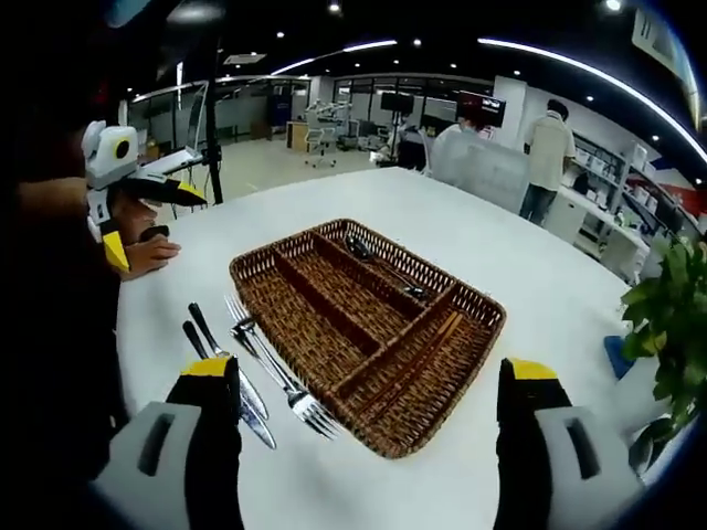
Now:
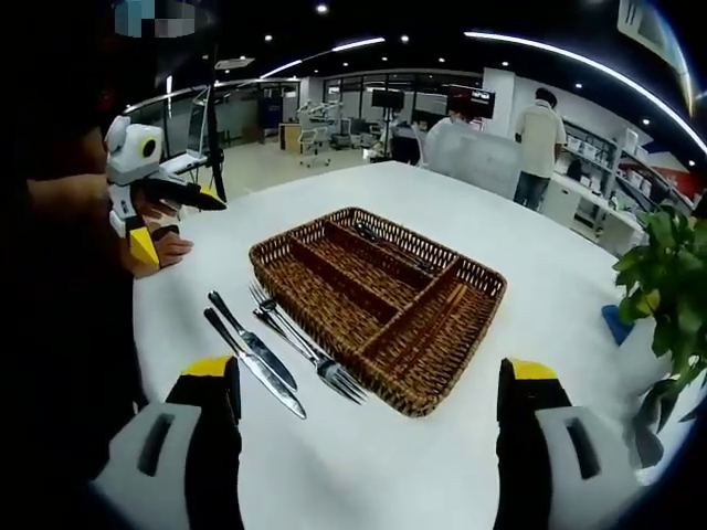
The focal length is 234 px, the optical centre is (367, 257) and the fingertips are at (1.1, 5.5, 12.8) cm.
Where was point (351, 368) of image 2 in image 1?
[325, 404]
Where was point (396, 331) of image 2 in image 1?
[377, 366]
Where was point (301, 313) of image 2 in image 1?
[275, 338]
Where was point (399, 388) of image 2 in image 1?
[371, 434]
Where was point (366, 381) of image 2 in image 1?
[339, 419]
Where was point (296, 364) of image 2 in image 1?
[269, 391]
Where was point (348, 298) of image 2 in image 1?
[330, 323]
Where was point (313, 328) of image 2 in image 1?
[287, 356]
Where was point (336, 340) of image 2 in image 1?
[308, 376]
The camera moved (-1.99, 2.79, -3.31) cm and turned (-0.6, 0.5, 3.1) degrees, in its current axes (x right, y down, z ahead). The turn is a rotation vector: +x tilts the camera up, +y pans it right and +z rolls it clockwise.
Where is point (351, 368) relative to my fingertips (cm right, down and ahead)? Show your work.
Same point in image 1: (325, 404)
Lens distortion: too large to triangulate
Depth by eye ≈ 23.3 cm
Right of the camera ≈ -1.7 cm
Down from the camera ≈ 12.0 cm
Offset = (right, down, depth) − fingertips = (-1.7, 12.0, 23.3) − (1.1, 5.5, 12.8) = (-2.8, 6.5, 10.5) cm
Between the fingers? no
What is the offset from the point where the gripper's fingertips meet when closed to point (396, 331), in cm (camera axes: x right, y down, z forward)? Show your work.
Same point in image 1: (377, 366)
Lens distortion: too large to triangulate
Depth by eye ≈ 27.7 cm
Right of the camera ≈ 3.5 cm
Down from the camera ≈ 9.1 cm
Offset = (right, down, depth) − fingertips = (3.5, 9.1, 27.7) − (1.1, 5.5, 12.8) = (2.4, 3.6, 14.9) cm
Between the fingers? no
